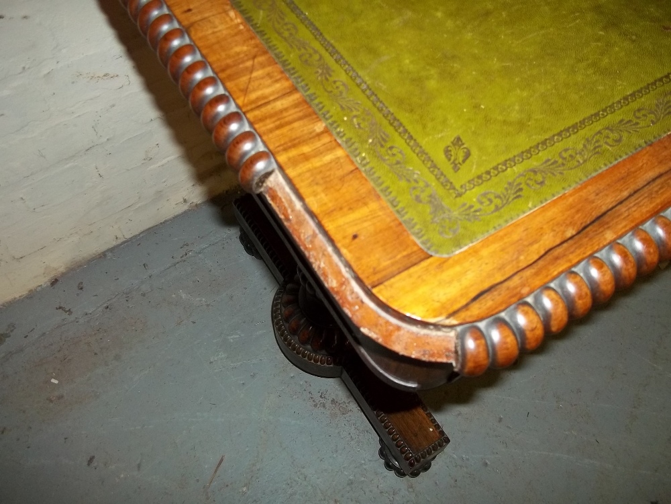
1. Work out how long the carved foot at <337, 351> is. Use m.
0.532 meters
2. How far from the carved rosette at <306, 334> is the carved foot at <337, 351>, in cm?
5.8 centimeters
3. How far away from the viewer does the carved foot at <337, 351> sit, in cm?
143.4 centimeters
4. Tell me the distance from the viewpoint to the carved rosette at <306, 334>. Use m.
1.452 meters
